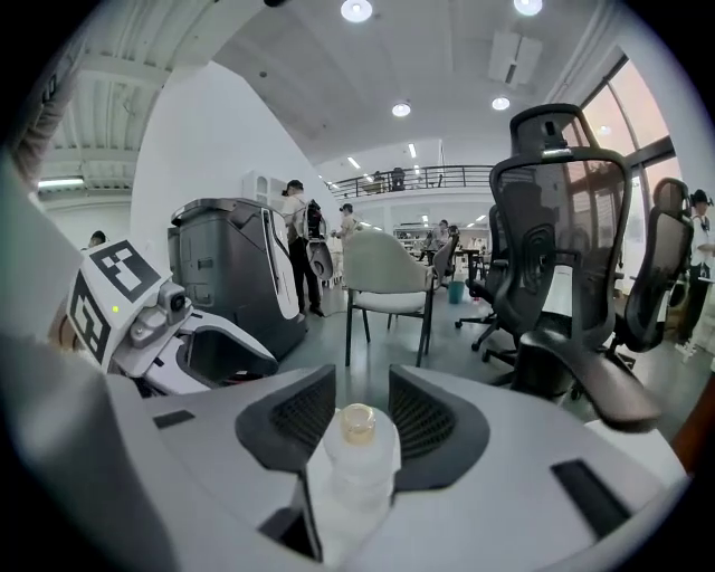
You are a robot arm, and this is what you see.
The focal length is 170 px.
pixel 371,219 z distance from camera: 5.68 meters.
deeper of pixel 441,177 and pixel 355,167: Pixel 355,167.
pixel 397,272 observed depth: 0.69 meters.
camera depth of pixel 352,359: 1.08 meters.
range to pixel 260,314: 0.89 meters.
